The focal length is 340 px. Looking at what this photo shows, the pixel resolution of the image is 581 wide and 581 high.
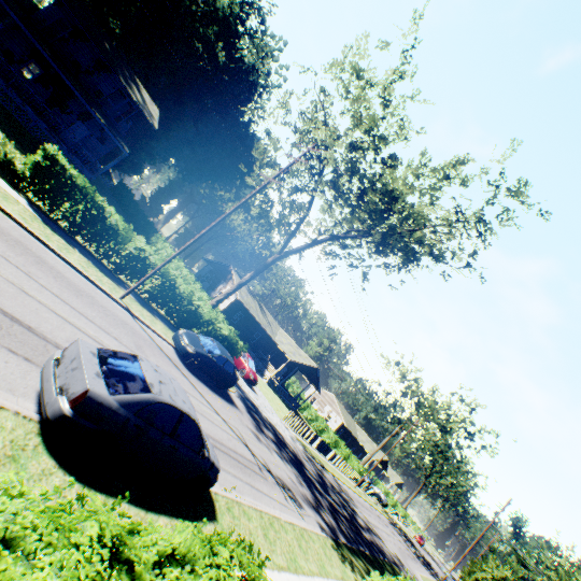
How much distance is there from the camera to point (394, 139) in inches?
761

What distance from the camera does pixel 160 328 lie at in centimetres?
1781

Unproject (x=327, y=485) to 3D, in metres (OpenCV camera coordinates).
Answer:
(2.91, 15.16, 27.66)

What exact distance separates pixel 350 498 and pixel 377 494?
3601 cm

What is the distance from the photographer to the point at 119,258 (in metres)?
17.7

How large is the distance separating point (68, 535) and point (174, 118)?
54.8 meters

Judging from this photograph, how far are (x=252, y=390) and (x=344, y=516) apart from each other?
11.6 metres

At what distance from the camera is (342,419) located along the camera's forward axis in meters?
67.1

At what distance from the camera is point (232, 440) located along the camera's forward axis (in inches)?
587

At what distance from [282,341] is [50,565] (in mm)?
48200

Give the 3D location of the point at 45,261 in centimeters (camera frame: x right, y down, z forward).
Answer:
(-812, -97, 1140)

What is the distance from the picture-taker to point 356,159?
2169 cm

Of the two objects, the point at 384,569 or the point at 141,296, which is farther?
the point at 384,569

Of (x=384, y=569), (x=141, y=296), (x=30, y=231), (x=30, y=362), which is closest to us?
(x=30, y=362)

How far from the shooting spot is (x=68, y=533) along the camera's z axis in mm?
2812

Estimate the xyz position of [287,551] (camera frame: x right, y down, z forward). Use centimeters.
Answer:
(-8, 803, 1107)

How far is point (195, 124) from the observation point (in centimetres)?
5651

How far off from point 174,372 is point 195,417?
25.3ft

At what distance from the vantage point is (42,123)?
24.0 meters

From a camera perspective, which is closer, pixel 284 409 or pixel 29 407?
pixel 29 407

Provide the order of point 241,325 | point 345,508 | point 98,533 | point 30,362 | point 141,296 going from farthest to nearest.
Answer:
1. point 241,325
2. point 345,508
3. point 141,296
4. point 30,362
5. point 98,533

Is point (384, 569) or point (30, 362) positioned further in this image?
point (384, 569)

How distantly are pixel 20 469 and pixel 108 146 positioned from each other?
109ft
